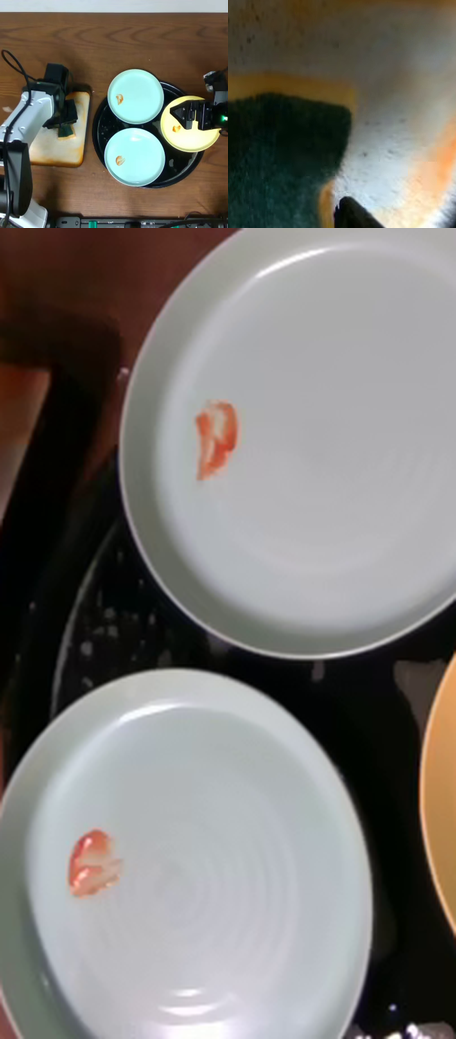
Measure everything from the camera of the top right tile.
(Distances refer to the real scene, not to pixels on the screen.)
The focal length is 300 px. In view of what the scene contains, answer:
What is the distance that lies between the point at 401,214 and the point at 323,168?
0.041m

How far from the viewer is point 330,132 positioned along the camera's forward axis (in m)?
0.106

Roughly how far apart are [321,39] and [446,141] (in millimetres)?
61

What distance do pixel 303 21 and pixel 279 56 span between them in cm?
1.4

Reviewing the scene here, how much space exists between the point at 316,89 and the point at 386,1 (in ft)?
0.115

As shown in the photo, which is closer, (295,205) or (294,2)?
(294,2)

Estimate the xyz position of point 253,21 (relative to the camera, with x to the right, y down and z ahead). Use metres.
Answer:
(-0.028, -0.029, 0.089)

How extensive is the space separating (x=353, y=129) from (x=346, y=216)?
34mm

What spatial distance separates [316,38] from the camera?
0.095 meters

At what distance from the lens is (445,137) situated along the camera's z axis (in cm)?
11.9

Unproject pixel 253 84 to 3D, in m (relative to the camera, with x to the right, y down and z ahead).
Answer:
(-0.029, -0.010, 0.094)

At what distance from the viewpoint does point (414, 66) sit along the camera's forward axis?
0.106 meters

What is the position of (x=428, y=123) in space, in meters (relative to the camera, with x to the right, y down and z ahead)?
(0.030, 0.003, 0.116)

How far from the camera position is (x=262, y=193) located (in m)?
0.106

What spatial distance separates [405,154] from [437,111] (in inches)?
0.77

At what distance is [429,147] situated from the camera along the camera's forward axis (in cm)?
11.9

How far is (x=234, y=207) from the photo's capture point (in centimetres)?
10.6

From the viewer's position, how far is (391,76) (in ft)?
0.347

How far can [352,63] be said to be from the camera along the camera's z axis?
10.0 centimetres
